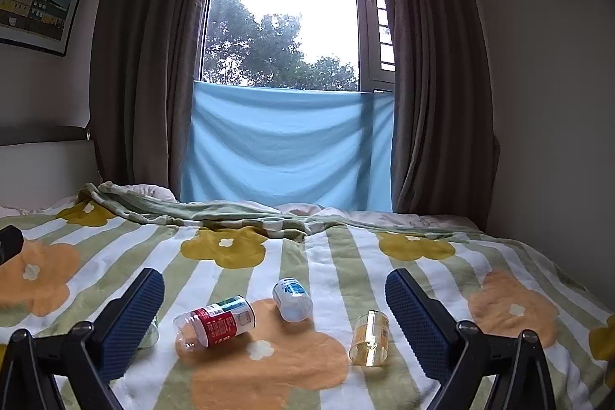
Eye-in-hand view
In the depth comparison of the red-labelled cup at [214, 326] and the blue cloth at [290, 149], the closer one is the red-labelled cup.
